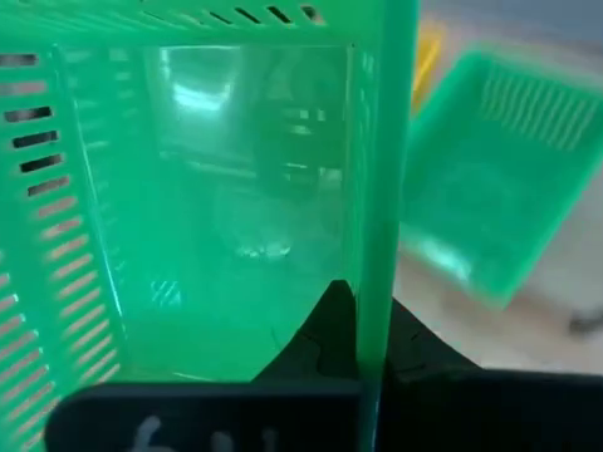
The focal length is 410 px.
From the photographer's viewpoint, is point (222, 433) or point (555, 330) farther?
point (555, 330)

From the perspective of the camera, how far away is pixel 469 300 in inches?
12.73

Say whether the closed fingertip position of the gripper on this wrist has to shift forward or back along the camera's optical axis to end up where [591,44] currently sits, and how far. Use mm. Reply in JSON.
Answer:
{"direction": "forward", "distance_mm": 240}

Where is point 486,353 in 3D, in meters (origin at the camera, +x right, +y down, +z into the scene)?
(0.141, 0.097, 0.307)

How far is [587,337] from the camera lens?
291mm

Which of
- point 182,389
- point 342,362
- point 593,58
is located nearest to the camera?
point 182,389

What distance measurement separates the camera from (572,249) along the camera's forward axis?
31.3cm

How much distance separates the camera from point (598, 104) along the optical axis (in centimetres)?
29.6

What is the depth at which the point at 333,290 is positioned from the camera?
3.81 inches

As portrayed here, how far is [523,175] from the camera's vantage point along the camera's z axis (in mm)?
313

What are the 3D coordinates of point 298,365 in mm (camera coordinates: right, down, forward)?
(0, 21, 61)

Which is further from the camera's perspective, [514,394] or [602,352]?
[602,352]

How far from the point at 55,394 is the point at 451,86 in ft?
0.986

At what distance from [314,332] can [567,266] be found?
31.2cm

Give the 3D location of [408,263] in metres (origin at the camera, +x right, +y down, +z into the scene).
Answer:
(0.092, 0.032, 0.348)

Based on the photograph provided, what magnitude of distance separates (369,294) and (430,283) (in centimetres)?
29.3

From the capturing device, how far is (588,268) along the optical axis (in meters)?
0.305

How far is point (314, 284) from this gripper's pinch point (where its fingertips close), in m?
0.066

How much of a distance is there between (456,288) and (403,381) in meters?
0.292

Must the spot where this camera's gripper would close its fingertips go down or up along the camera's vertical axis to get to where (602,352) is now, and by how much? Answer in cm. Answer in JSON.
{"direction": "down", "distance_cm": 7.1}

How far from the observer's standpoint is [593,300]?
29.7 centimetres

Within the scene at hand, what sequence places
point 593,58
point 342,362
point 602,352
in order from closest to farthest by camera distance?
1. point 342,362
2. point 602,352
3. point 593,58

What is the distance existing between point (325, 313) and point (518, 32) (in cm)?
40.0

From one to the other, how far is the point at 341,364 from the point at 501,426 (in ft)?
0.092

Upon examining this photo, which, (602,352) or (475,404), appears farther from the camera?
(602,352)

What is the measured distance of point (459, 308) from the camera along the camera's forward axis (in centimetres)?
32.4

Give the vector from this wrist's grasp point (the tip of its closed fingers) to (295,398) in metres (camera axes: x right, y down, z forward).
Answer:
(-0.012, -0.004, -0.075)
